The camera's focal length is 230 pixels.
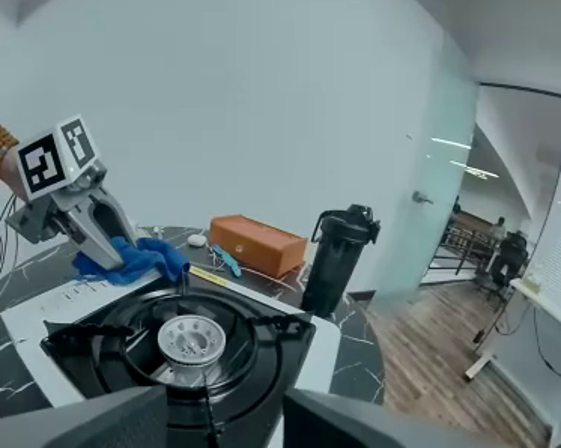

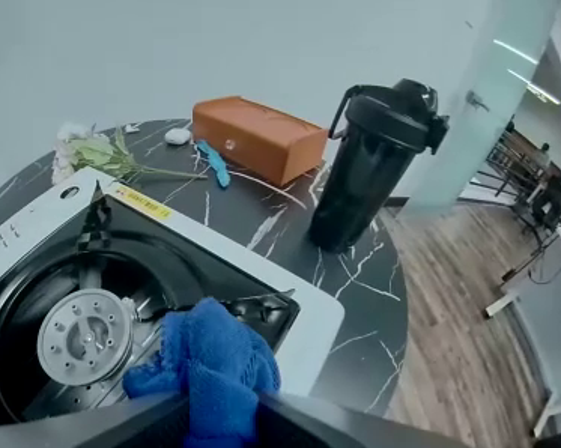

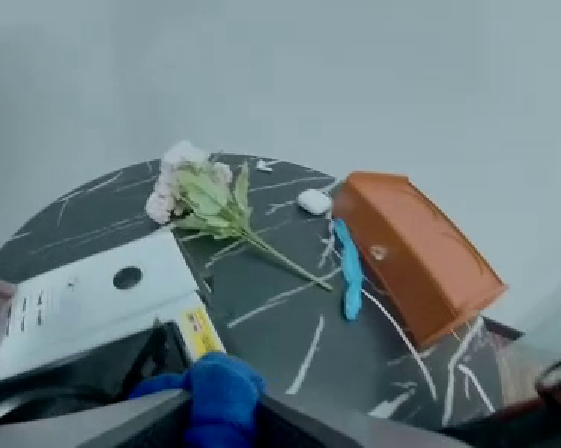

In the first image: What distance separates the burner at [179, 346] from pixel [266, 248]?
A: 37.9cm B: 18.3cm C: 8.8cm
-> A
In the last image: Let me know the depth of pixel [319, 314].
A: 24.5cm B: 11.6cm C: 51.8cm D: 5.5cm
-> A
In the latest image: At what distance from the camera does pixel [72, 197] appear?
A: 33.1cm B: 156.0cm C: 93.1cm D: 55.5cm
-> A
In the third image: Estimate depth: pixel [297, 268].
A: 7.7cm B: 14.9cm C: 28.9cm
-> C
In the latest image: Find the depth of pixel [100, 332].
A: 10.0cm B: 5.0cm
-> A
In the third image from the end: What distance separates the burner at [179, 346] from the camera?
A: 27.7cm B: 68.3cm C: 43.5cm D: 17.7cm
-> D
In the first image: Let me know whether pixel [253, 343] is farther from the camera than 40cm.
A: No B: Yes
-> A
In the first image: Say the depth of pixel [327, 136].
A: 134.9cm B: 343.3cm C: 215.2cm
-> A
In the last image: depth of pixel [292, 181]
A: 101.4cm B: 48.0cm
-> B
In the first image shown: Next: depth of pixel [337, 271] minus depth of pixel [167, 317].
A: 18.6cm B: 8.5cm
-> A
